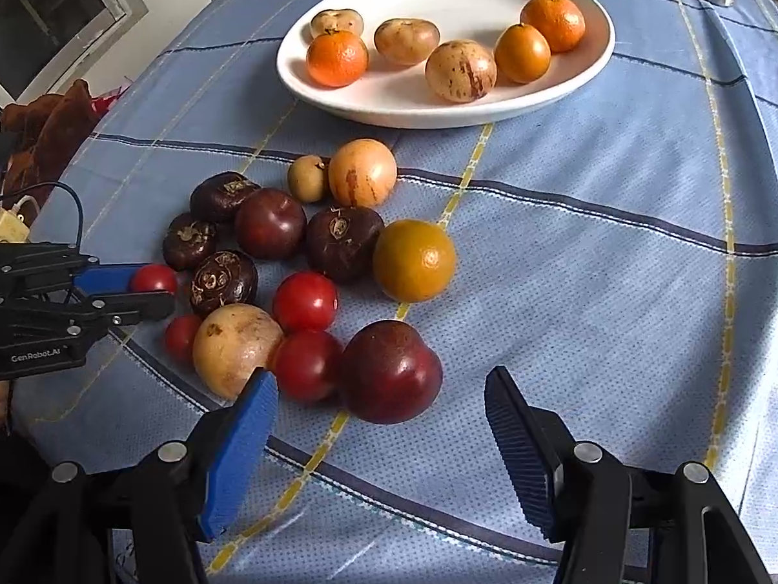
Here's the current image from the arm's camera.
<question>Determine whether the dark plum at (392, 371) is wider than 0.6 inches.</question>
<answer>Yes.</answer>
